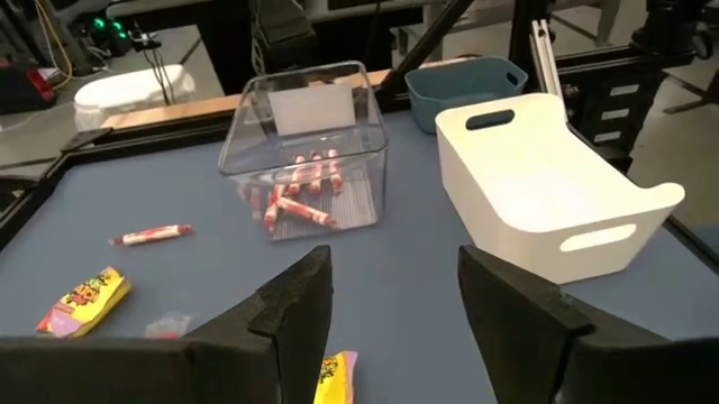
Swiping the striped pink-red candy roll at column 303, row 211 away from the gripper: left or right, from the camera's view?
Left.
If you walked around to the far side and faced the camera, would the striped pink-red candy roll at column 303, row 211 be on your right or left relative to the yellow packet at column 83, row 306?
Left.
If the camera turned away from the yellow packet at column 83, row 306 by mistake, from which edge of the view would the yellow packet at column 83, row 306 leave, left or right?
Left.
